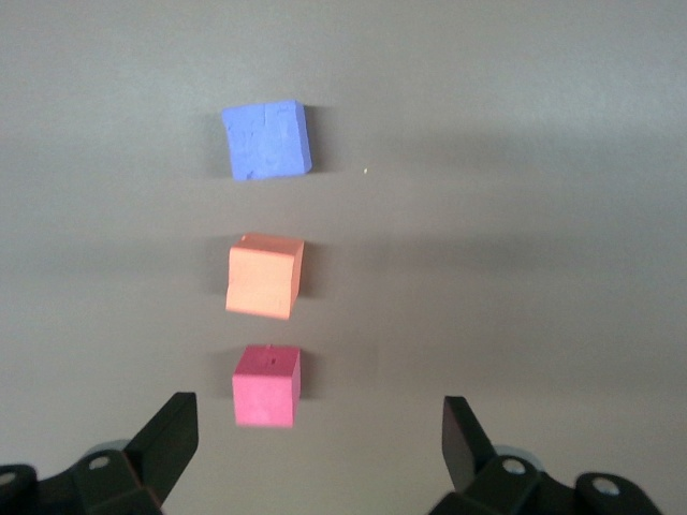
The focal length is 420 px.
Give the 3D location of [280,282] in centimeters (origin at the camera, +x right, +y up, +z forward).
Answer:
(-5.9, -1.8, 37.3)

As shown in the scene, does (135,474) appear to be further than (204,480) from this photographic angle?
No

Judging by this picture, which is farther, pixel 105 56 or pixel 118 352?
pixel 118 352

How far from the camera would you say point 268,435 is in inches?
19.79

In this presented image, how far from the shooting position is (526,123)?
0.386 m

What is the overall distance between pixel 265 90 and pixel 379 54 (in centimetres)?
10.8

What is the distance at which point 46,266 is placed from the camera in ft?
1.444

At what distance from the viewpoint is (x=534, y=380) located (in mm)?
470

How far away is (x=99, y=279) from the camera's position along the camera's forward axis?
17.49 inches

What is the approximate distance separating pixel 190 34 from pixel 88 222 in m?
0.213

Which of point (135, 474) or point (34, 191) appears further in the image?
point (34, 191)

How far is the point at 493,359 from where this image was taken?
463 millimetres

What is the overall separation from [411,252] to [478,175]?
3.91 inches

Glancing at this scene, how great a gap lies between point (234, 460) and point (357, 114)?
0.434 metres

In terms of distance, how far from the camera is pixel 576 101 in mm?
379

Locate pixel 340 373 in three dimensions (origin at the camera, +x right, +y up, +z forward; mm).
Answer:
(-7, -127, 473)

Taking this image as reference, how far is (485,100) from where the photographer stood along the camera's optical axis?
1.249 feet

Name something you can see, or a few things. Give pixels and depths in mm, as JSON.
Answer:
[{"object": "red-pink cube", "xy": [266, 387], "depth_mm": 415}, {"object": "orange block", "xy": [263, 277], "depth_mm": 372}, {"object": "purple-blue cube", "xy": [266, 141], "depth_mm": 341}]
